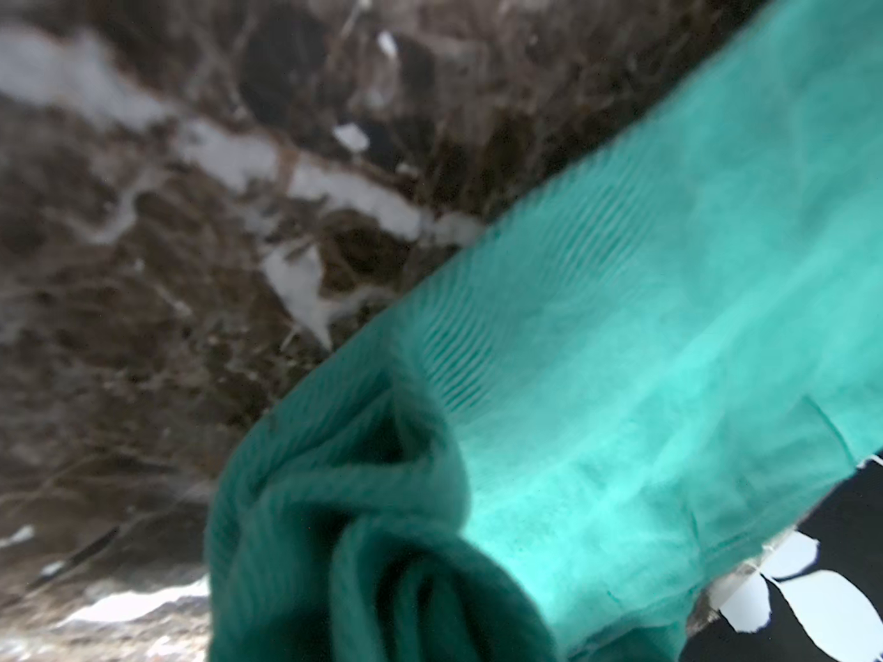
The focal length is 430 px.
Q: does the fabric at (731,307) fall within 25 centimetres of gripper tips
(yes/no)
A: yes
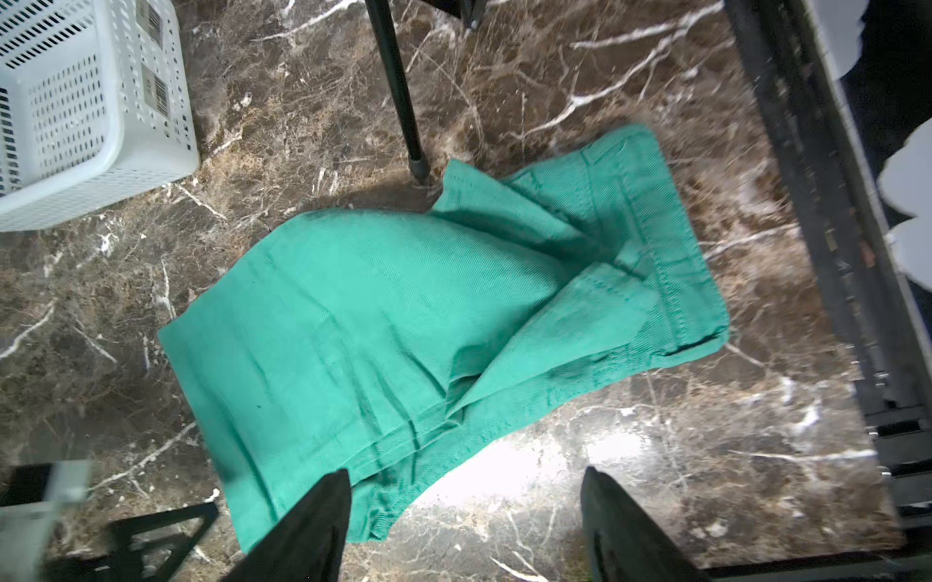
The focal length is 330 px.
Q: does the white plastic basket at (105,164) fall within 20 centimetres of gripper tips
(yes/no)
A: no
